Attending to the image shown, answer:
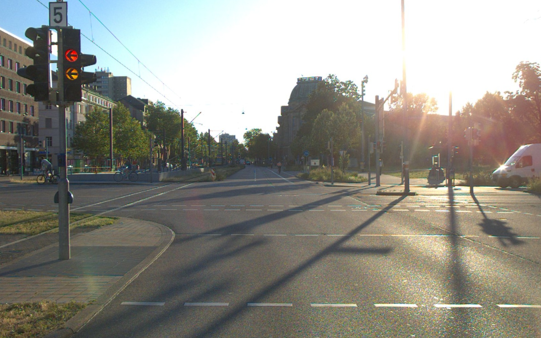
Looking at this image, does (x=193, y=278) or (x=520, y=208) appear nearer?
(x=193, y=278)

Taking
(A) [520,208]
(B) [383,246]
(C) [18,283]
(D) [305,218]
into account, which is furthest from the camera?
(A) [520,208]

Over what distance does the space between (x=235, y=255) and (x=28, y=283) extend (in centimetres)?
336

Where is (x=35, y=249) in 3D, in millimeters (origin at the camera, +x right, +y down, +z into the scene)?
(-4128, 1346, 9626)

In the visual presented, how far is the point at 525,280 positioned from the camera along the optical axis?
732 cm

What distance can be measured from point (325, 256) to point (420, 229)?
4711 mm

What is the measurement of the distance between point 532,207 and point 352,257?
43.0 feet

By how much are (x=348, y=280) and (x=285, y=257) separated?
1.99 m

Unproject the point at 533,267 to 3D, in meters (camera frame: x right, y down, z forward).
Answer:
(4.00, 1.42, 8.27)

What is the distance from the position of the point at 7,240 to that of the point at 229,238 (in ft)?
15.0

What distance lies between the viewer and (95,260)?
28.2ft

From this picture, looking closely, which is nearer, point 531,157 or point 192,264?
point 192,264

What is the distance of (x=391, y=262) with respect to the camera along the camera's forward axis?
8.51 metres

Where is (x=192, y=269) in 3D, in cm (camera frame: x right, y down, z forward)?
(-114, 139, 798)

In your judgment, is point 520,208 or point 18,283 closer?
point 18,283

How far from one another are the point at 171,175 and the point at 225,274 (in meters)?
44.0

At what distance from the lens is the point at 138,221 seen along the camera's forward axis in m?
14.6

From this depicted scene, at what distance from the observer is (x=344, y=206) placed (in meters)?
19.2

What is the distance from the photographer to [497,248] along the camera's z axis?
10.1 metres

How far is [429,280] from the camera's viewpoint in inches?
284

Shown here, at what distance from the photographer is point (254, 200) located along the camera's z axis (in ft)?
73.8

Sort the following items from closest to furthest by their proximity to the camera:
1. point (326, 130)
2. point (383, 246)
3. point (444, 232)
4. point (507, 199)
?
point (383, 246) → point (444, 232) → point (507, 199) → point (326, 130)

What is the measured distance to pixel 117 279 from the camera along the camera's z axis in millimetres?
7149
